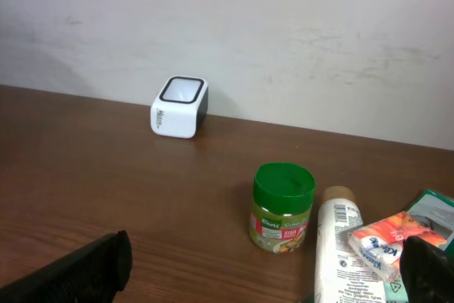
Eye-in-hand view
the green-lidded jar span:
101 millimetres
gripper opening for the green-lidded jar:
61 millimetres
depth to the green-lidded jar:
284 millimetres
